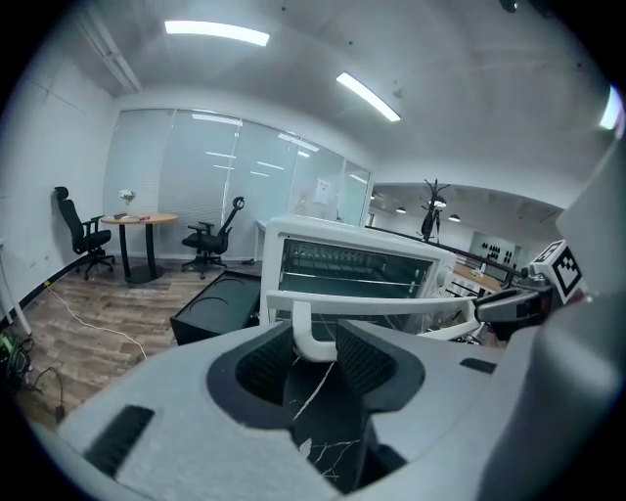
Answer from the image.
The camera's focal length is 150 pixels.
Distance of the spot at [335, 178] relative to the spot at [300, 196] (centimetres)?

90.8

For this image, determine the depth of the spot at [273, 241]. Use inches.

8.4

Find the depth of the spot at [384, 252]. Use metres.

0.243

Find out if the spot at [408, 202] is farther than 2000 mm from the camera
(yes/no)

yes

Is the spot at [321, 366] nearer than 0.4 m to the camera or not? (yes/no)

yes

